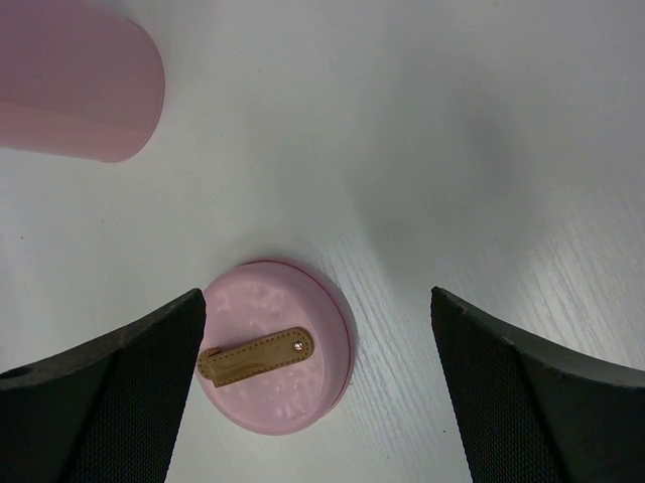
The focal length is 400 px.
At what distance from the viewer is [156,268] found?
0.290 m

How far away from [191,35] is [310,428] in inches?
10.62

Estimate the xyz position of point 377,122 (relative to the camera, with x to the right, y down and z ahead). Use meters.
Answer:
(0.031, -0.067, 0.218)

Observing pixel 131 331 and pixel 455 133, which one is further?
pixel 455 133

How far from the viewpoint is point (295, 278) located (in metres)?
0.230

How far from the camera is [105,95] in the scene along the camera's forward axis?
23.6 centimetres

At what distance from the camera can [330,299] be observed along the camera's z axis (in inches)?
9.13

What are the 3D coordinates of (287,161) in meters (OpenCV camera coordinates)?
(-0.020, -0.050, 0.241)

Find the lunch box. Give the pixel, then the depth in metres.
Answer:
(76, 81), 0.219 metres

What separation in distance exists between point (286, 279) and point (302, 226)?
0.112ft

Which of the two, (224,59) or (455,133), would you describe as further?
(224,59)

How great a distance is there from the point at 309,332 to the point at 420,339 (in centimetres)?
6.2

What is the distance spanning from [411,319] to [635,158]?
129 mm

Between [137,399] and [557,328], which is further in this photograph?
[557,328]

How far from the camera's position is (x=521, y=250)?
0.638 ft

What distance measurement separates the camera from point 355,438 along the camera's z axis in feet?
0.780

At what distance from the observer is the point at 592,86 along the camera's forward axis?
0.178m

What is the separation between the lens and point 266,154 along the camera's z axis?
24.6 cm
